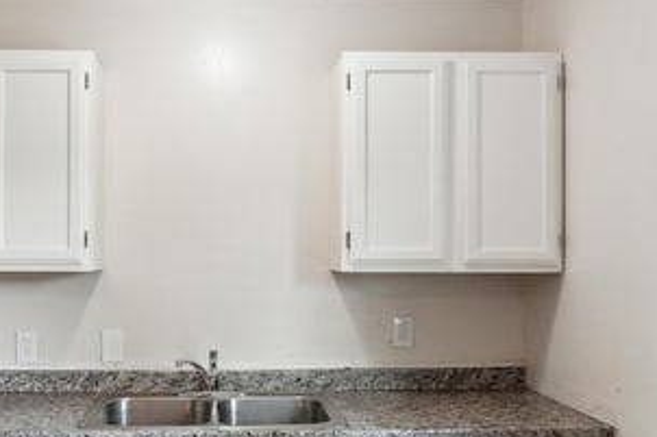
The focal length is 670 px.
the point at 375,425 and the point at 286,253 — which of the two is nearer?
the point at 375,425

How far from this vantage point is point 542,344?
266 centimetres

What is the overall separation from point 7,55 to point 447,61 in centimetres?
152

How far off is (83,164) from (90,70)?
1.10ft

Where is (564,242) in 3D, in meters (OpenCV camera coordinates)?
(0.80, 0.09, 2.51)

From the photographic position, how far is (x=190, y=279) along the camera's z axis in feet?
8.53

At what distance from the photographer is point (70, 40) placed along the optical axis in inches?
101

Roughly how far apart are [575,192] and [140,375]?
170 centimetres

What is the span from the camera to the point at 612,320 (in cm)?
222

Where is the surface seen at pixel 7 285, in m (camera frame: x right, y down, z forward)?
(-1.26, 0.26, 2.47)

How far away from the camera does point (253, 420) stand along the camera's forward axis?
254 centimetres

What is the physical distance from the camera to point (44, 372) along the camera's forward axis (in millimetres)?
2459

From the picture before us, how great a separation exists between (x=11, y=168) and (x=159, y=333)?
2.77ft

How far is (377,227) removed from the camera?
2.41 metres

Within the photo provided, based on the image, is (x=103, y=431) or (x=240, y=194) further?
(x=240, y=194)

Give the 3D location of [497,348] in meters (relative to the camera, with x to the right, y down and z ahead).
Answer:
(0.65, 0.53, 2.80)

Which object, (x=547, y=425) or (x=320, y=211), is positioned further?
(x=320, y=211)

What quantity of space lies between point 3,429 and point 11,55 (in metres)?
1.25

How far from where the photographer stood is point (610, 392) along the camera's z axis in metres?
2.21

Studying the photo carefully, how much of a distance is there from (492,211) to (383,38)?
0.84m

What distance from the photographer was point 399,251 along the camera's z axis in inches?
95.0
